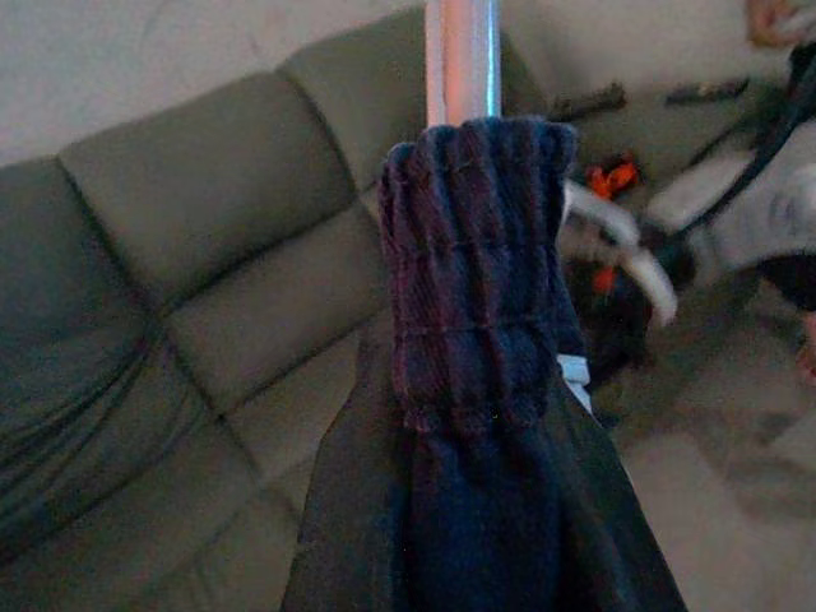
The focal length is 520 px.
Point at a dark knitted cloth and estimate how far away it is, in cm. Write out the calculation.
Pixel: (472, 196)
Edges: (393, 369), (554, 363)
Apparent span = √((554 − 393)² + (369 − 363)²) = 161 px
True span ≈ 2.0 cm
Distance from the camera = focal length × true span ÷ apparent span = 520 × 2.0 ÷ 161 = 6.5 cm
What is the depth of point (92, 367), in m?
0.873
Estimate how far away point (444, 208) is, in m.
0.065
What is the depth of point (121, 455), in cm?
86.9
